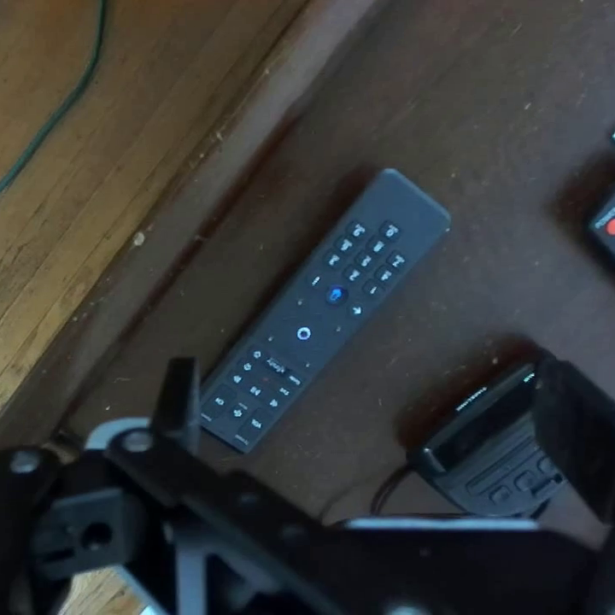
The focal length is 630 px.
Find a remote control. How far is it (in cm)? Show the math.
Pixel: (395, 223)
Endpoints: (210, 432), (422, 191)
Apparent size = √((422 − 210)² + (432 − 191)²) = 321 px
Real size ≈ 17.2 cm
Depth = focal length × real size / apparent size = 630 × 17.2 / 321 = 33.8 cm
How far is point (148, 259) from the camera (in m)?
0.32
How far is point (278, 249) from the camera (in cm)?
34.0
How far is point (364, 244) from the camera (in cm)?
32.1
